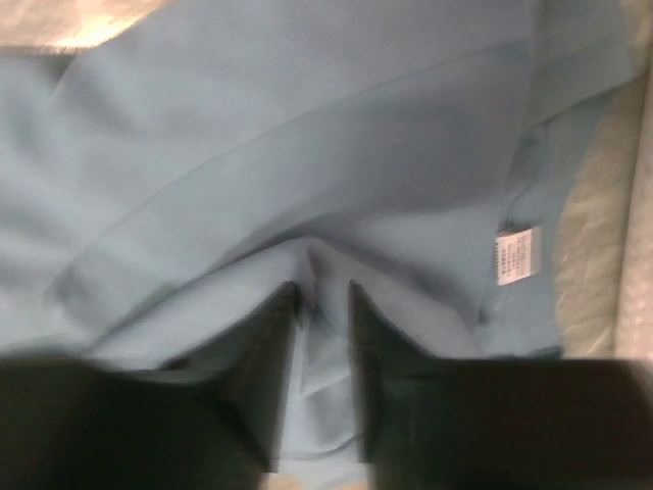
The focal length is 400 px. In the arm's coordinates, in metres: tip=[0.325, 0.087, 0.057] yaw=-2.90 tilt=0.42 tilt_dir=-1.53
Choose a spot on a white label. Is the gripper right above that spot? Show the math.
White label: pixel (517, 249)
Going straight down, the gripper lands at: (317, 255)
Gap right in the picture ≈ 0.104 m
Gap up in the picture ≈ -0.012 m
Picture right, in the arm's axes = (cos(yaw), sin(yaw)) = (cos(-2.90), sin(-2.90)) = (-0.971, -0.239)
Picture up, in the arm's axes = (-sin(yaw), cos(yaw)) = (0.239, -0.971)
Move = gap right × picture right + gap up × picture up = 0.104 × (-0.971, -0.239) + (-0.012) × (0.239, -0.971) = (-0.104, -0.013) m
Target = tip + move = (0.325, 0.087) + (-0.104, -0.013) = (0.221, 0.074) m
Length of the move = √((-0.104)² + (-0.013)²) = 0.105 m
Lined up (within 0.02 m)? 0.105 ≥ 0.02, so no
